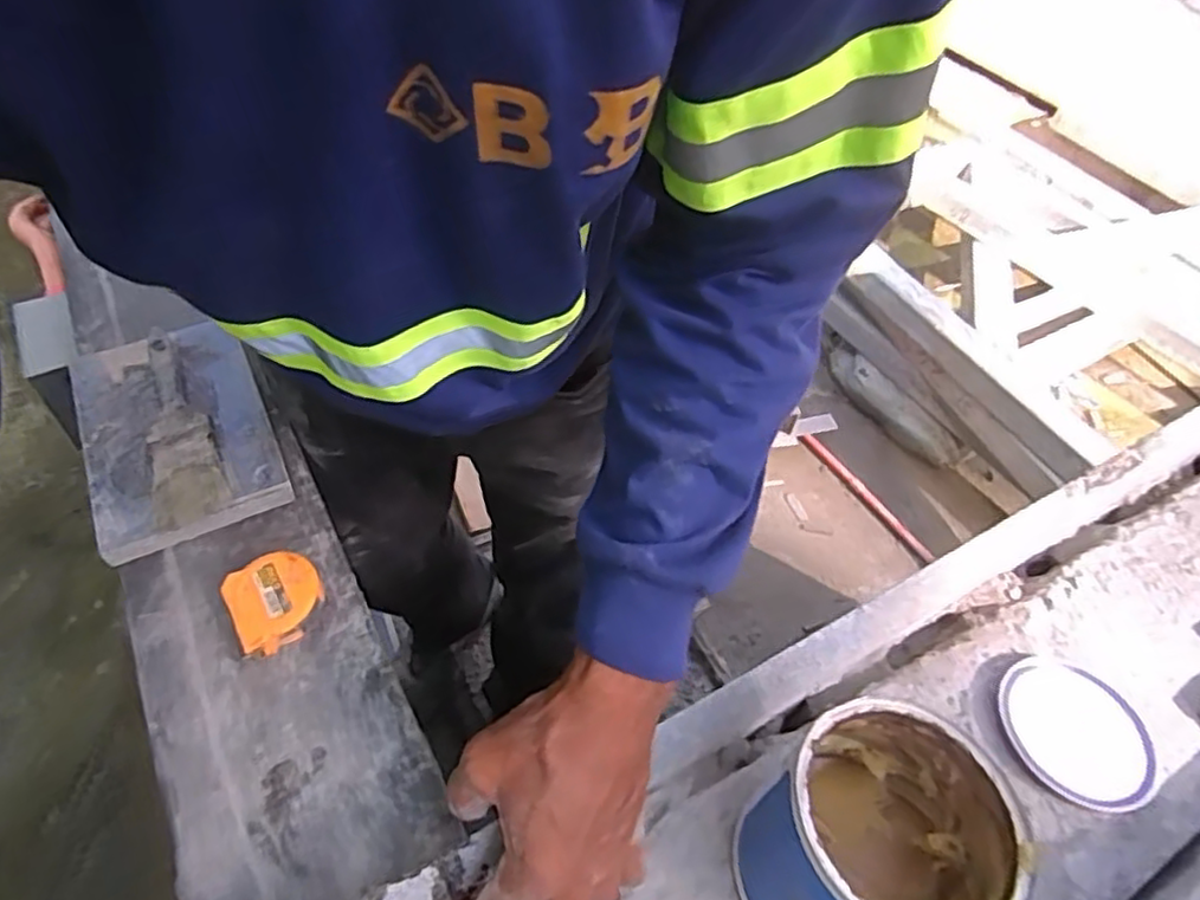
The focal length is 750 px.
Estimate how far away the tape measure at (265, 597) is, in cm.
49.8
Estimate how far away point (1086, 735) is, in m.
0.470
